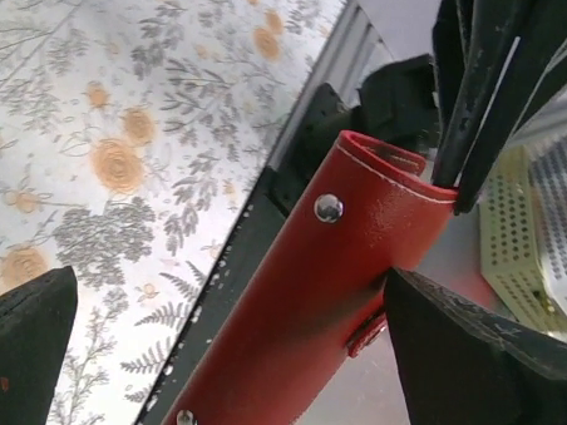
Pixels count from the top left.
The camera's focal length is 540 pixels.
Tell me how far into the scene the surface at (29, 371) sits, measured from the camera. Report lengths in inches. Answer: Approximately 4.3 inches
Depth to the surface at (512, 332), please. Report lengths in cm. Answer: Approximately 10.0 centimeters
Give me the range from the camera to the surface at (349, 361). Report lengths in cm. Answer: Approximately 52.6 centimeters
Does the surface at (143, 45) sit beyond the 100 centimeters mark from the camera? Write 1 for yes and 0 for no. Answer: 0
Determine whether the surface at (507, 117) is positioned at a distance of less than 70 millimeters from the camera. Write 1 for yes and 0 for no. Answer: 0
